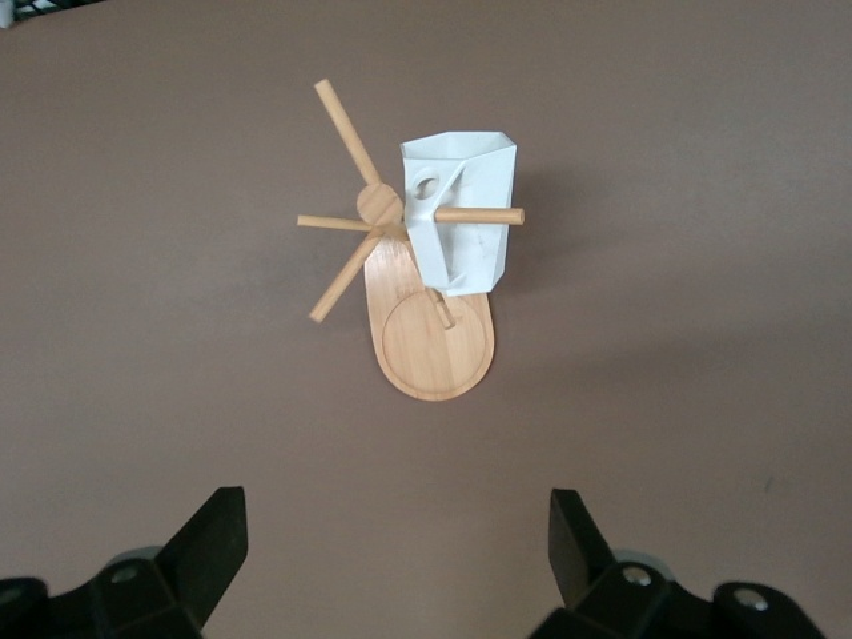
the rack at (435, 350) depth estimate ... 0.597 metres
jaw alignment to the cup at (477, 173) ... 0.039 metres to the right and 0.142 metres up
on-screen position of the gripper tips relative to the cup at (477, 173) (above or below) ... below
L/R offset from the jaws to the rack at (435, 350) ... 0.016 metres to the right
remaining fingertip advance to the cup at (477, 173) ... 0.167 metres
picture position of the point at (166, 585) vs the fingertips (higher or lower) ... lower
